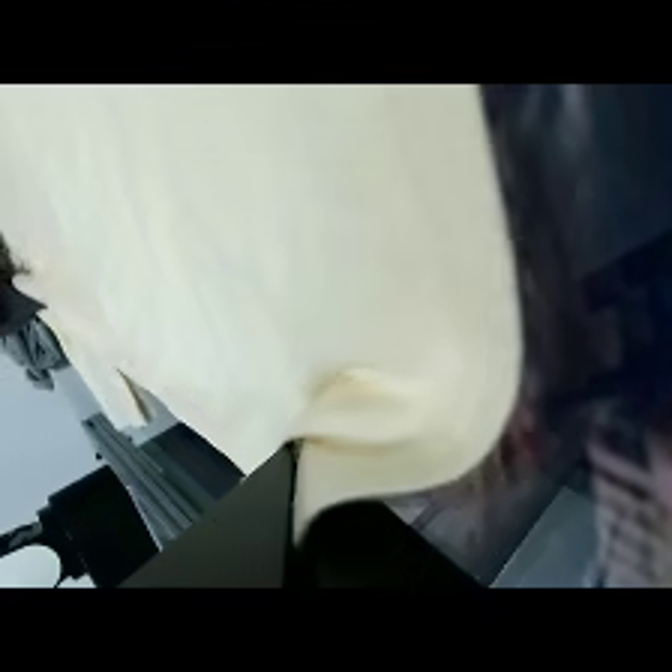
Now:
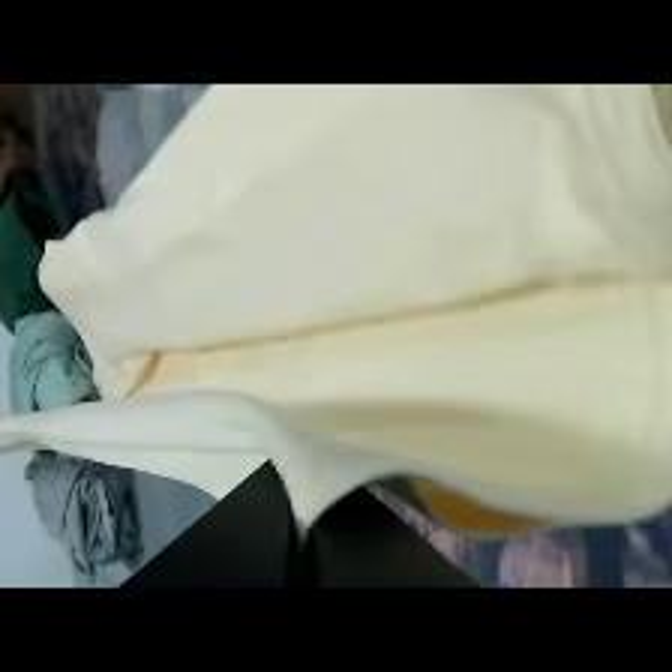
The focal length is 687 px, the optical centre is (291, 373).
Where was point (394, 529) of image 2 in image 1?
on the gripper
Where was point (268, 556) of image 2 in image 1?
on the gripper
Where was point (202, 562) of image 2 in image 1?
on the gripper
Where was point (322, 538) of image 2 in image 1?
on the gripper
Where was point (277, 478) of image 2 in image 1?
on the gripper
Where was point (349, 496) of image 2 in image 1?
on the gripper
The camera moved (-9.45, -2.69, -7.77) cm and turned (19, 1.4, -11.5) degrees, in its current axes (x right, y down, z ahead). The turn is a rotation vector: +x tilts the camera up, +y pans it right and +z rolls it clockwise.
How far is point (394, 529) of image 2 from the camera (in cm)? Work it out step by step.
Same point in image 1: it moves with the camera, so can't triangulate
Depth ≈ 11.9 cm
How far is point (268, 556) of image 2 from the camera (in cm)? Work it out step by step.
Same point in image 1: it moves with the camera, so can't triangulate
Depth ≈ 11.1 cm
